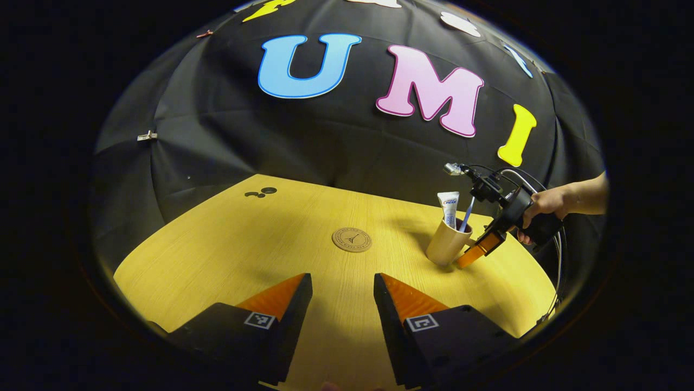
camera to the spot at pixel <286, 87> distance pls -> 39.8 centimeters
Is the spot at pixel <396, 141> nearer the camera than the spot at pixel <417, 262> is? -> nope
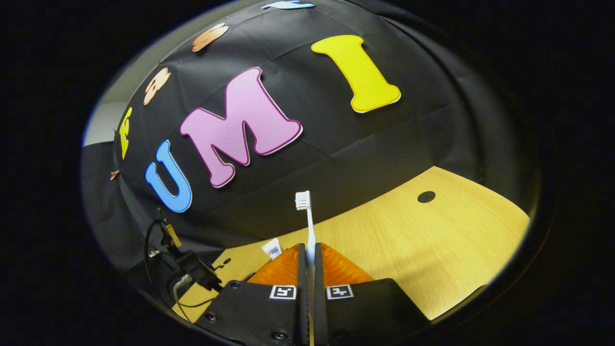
camera to the spot at pixel <404, 249> distance pls -> 22.6 centimeters
Is the spot at pixel <396, 100> nearer the camera than the spot at pixel <356, 206> is? -> yep
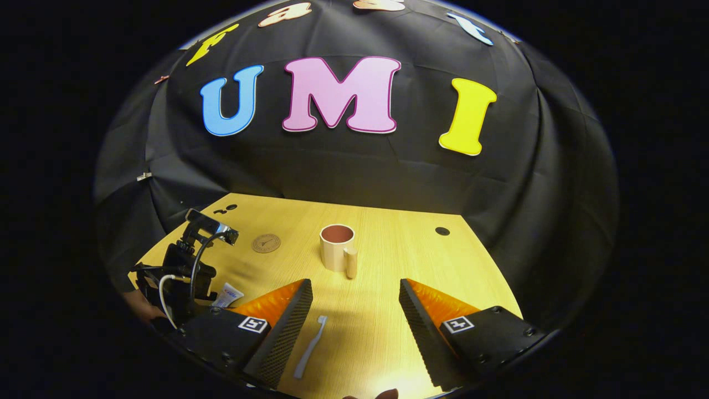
camera to the spot at pixel <294, 145> distance pls -> 51.2 centimeters
Is the spot at pixel <426, 250> nearer the camera than the spot at pixel <360, 165> is? -> yep
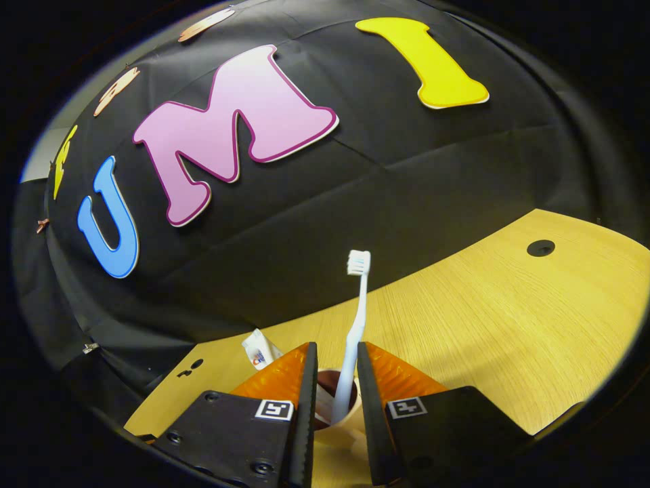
camera to the spot at pixel <275, 403> distance pls -> 6.1 centimeters
Is the spot at pixel <282, 185> nearer the camera than the spot at pixel <418, 347> is? -> nope
